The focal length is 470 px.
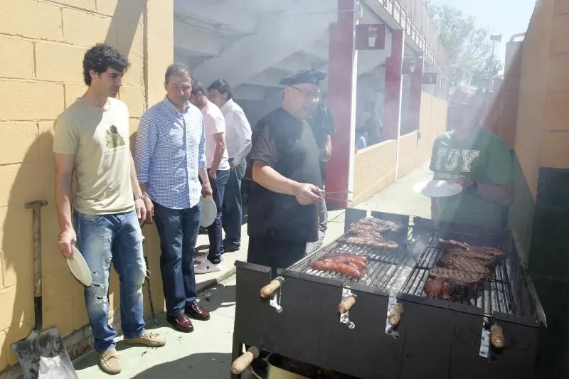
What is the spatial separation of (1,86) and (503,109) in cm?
658

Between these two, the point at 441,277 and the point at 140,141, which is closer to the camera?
the point at 441,277

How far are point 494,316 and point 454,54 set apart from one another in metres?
50.2

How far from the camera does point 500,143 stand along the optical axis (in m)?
3.89

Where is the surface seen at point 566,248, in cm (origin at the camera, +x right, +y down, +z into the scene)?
(190, 40, 315)

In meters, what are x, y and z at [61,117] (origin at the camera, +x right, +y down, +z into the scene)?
(-1.44, -0.46, 3.01)

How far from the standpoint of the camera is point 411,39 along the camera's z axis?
14492 millimetres

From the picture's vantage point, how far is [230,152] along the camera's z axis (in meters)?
6.04

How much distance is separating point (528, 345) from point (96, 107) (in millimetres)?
2854

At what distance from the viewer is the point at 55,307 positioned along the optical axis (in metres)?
3.31

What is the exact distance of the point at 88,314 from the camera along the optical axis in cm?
334

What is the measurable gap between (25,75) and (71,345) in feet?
6.43

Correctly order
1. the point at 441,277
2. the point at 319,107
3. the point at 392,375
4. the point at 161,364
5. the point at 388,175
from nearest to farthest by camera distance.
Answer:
the point at 392,375 → the point at 441,277 → the point at 161,364 → the point at 319,107 → the point at 388,175

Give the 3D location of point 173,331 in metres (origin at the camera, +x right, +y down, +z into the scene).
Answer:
(-0.96, 1.22, 4.04)

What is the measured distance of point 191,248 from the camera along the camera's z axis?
4.13 meters

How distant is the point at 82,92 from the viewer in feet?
10.9

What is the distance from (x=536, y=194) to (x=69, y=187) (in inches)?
125

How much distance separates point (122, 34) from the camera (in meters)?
3.64

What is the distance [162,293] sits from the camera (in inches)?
171

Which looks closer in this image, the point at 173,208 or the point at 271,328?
the point at 271,328

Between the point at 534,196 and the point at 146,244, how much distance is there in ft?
10.3

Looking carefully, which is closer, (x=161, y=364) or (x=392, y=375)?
(x=392, y=375)

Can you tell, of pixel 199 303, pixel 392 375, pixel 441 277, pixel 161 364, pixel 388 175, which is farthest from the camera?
pixel 388 175
